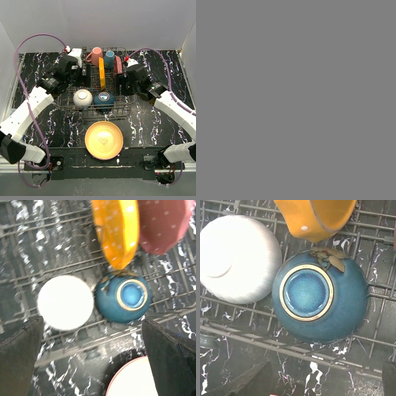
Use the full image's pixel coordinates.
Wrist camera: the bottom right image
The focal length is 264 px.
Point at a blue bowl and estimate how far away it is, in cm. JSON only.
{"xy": [317, 297], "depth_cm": 27.6}
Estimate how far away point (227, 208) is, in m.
0.387
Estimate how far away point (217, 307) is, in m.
0.386
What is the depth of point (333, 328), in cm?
28.9
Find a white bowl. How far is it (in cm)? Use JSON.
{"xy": [236, 257], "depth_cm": 30.3}
